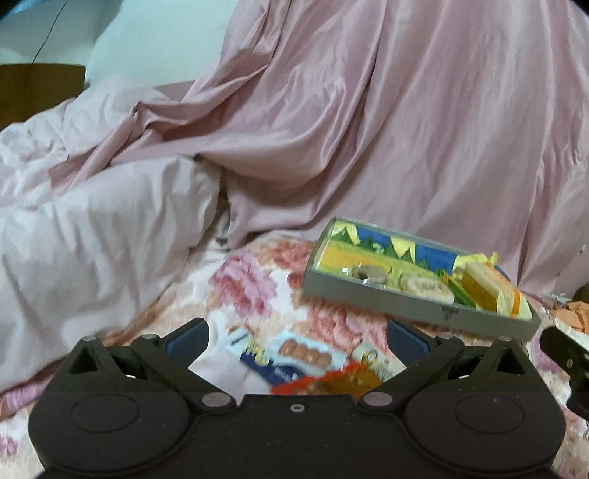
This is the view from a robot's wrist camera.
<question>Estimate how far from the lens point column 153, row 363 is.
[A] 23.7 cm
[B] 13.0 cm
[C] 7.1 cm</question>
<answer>C</answer>
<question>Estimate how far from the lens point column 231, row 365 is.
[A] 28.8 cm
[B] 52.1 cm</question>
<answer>A</answer>
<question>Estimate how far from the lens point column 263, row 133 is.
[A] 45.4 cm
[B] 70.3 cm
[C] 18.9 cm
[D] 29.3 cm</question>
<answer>A</answer>
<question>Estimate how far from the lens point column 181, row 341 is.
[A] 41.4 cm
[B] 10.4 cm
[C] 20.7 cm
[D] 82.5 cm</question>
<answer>B</answer>
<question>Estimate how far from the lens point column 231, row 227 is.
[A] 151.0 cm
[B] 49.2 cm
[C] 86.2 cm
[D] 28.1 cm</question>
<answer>B</answer>
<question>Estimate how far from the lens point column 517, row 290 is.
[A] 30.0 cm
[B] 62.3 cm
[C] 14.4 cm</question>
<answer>A</answer>
